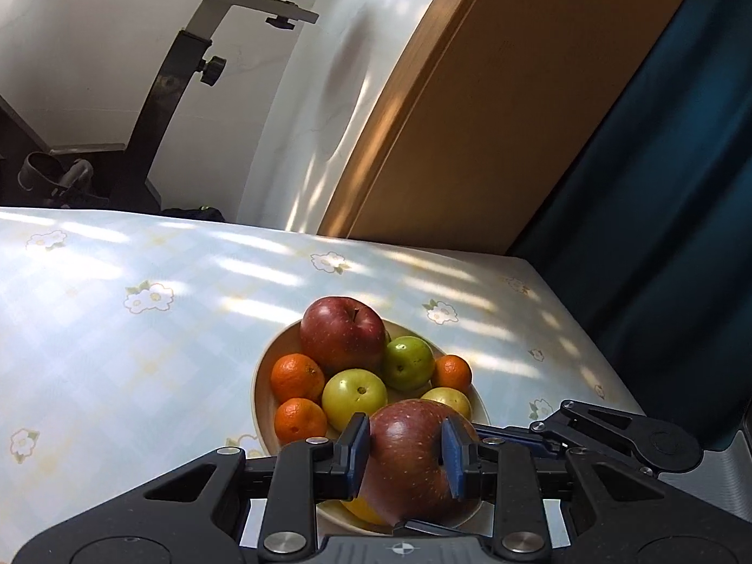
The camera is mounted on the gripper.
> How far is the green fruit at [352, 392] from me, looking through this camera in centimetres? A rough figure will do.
Approximately 27 cm.
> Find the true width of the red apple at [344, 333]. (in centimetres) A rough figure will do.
Approximately 6 cm.
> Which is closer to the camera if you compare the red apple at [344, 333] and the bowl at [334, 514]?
The bowl.
